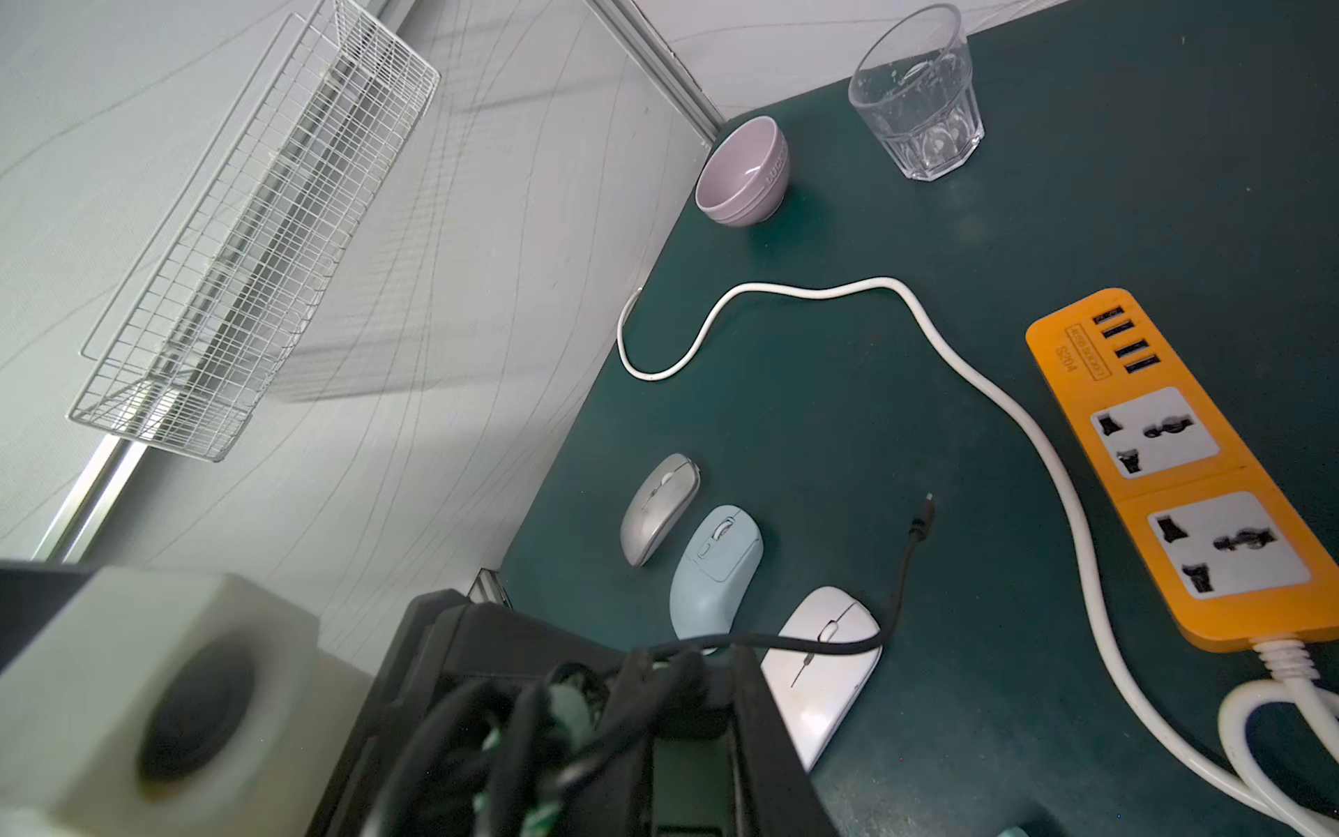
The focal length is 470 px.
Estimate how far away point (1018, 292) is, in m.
0.319
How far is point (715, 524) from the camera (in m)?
0.388
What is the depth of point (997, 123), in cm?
38.8
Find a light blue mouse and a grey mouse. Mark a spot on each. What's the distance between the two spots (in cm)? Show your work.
Light blue mouse: at (722, 553), depth ≈ 36.4 cm
Grey mouse: at (667, 492), depth ≈ 44.7 cm
Offset across the image ≈ 5.5 cm
Depth offset = 44.7 - 36.4 = 8.3 cm
Distance = √(offset across the image² + depth offset²) = √(5.5² + 8.3²) = 10.0 cm
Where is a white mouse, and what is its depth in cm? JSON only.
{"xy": [816, 684], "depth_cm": 28.7}
